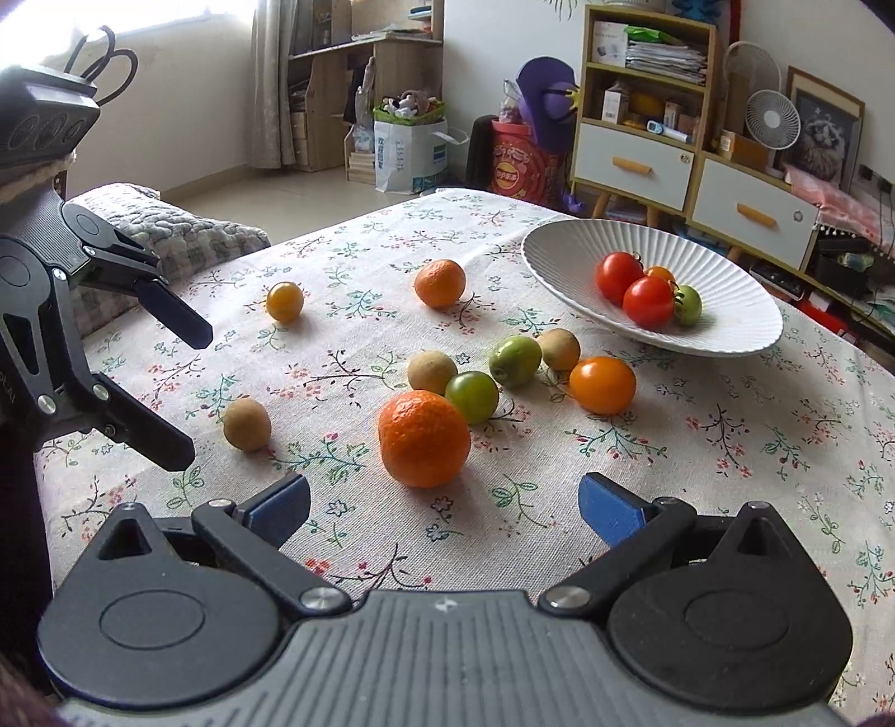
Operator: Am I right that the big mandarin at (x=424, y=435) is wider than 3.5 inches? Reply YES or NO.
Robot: NO.
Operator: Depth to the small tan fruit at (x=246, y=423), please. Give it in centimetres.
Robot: Roughly 18.4 centimetres from the viewpoint.
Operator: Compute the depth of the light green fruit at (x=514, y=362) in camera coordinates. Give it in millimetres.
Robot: The light green fruit at (x=514, y=362) sits about 222 millimetres away.
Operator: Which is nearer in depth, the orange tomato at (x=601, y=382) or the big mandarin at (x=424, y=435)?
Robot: The big mandarin sits closer.
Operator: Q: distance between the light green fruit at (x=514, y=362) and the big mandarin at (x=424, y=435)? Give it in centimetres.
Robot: Looks like 8.1 centimetres.
